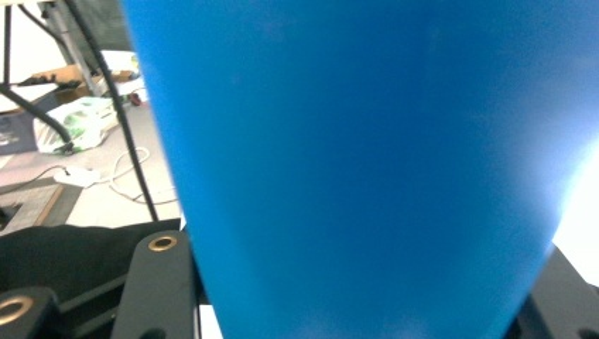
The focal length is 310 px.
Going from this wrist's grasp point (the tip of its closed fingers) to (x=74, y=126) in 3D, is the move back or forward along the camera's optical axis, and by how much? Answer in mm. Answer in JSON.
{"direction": "forward", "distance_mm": 2136}

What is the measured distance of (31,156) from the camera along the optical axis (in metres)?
2.153

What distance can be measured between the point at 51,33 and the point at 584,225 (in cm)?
393.5

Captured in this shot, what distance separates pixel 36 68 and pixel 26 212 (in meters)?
2.429

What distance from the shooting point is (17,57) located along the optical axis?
302.9 centimetres

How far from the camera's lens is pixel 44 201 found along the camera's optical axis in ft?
5.309

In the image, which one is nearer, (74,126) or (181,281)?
(181,281)

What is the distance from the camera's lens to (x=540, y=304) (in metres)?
0.062

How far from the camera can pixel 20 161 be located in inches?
82.91

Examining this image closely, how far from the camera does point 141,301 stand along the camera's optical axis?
6.3cm

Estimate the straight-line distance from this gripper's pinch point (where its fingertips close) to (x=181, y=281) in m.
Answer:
0.059

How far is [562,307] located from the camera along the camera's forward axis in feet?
0.204

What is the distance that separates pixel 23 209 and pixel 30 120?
876 mm

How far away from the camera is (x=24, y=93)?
235.8cm

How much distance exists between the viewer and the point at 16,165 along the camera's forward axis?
2.056 metres

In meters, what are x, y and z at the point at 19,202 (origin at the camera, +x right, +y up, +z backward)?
(-1.500, -0.173, -1.634)

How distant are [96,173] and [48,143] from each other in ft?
2.251

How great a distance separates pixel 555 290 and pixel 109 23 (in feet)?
13.039

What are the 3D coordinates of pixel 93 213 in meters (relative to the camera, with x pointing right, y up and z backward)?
(-0.999, -0.213, -1.487)

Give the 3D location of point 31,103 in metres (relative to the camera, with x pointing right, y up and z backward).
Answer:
(-1.792, 0.447, -2.045)

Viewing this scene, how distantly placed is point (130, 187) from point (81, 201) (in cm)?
25.9
